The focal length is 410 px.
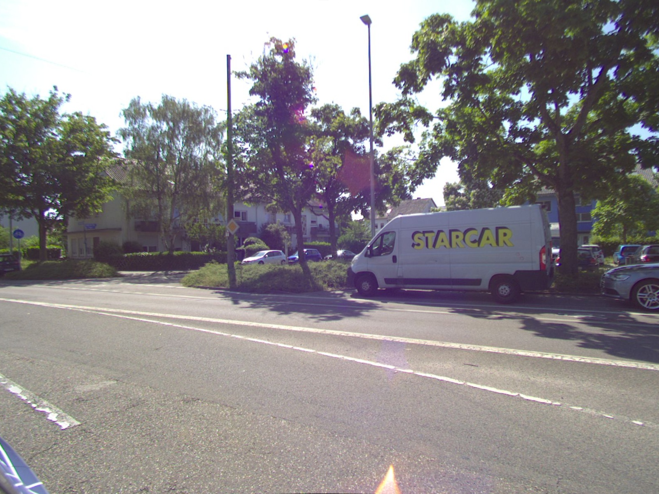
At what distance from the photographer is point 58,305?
11748mm

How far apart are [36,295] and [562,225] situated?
1822 centimetres

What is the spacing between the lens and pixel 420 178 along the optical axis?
16305 mm

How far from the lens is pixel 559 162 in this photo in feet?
45.3

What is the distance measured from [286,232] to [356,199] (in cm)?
2080

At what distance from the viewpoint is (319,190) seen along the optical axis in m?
25.9

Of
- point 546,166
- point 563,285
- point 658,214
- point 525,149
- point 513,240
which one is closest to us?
point 513,240

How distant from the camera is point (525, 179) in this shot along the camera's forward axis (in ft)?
52.5

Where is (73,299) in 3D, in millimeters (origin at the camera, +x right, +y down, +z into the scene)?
(-8275, 1669, 13225)

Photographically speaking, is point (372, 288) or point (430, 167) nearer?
point (372, 288)

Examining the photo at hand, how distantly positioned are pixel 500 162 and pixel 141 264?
26194 millimetres

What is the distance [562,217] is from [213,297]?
37.5ft

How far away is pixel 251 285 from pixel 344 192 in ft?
40.7

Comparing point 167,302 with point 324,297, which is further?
point 324,297

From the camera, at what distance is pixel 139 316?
30.8ft

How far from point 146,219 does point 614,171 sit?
27.9 metres

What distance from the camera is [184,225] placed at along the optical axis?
32.1m

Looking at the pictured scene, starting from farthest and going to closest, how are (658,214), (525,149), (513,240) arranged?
1. (658,214)
2. (525,149)
3. (513,240)

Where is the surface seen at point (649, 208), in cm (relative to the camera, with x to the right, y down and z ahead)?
(2339, -276, 3020)

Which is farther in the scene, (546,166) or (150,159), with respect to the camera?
(150,159)

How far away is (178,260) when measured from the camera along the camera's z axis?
31.2 metres

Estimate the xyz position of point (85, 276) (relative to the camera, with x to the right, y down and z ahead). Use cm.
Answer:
(-1502, 175, 2511)

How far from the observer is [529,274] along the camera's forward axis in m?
10.2
